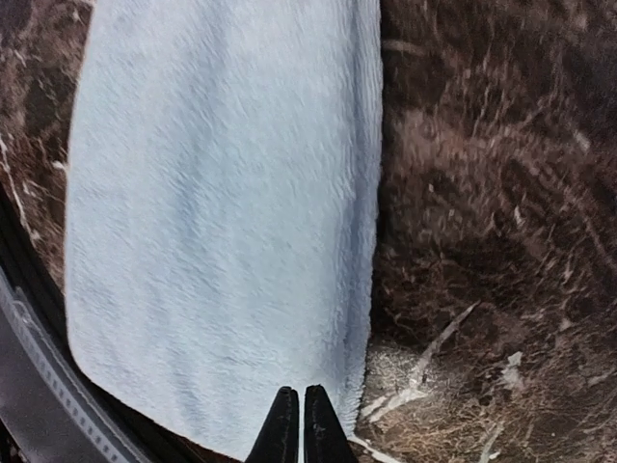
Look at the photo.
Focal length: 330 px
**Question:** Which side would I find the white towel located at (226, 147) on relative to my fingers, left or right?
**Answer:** left

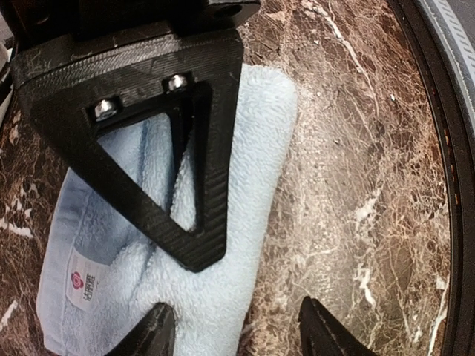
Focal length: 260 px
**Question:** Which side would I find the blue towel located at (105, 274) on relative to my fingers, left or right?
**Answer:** left

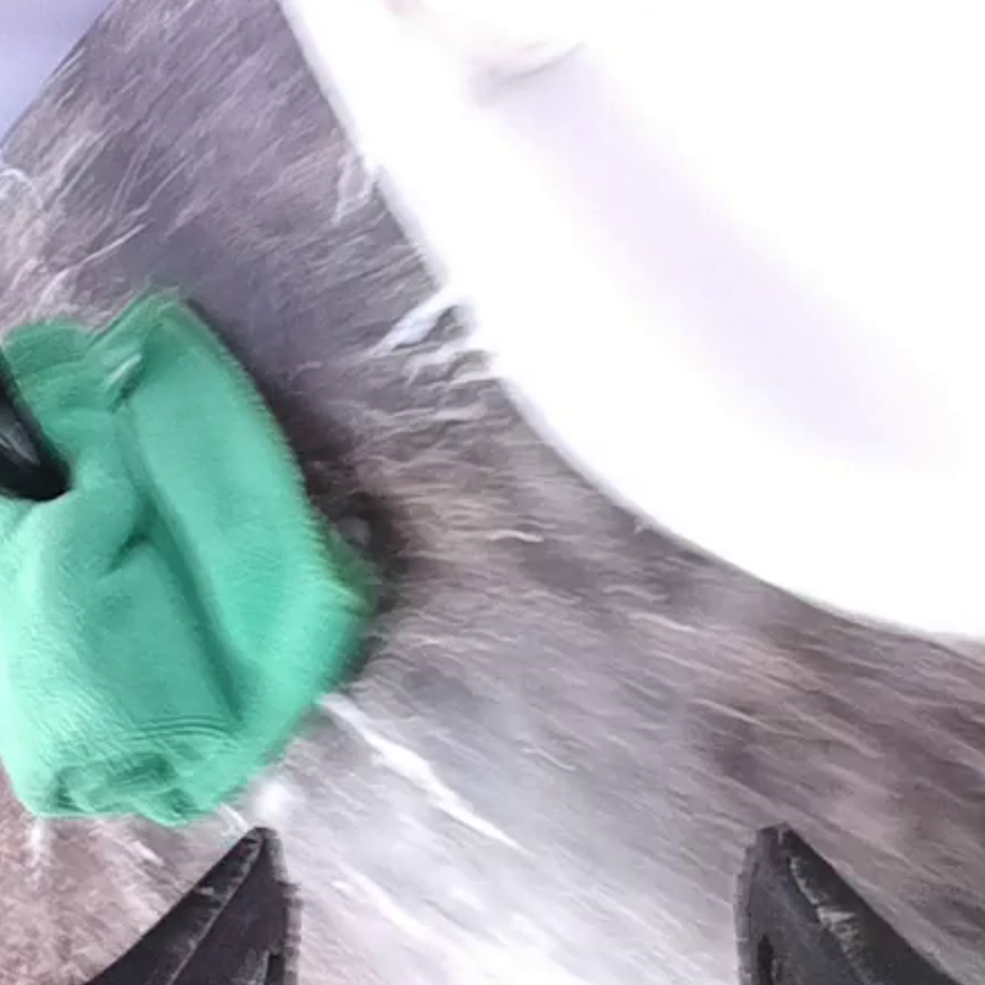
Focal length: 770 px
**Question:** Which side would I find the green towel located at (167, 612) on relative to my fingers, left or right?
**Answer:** left

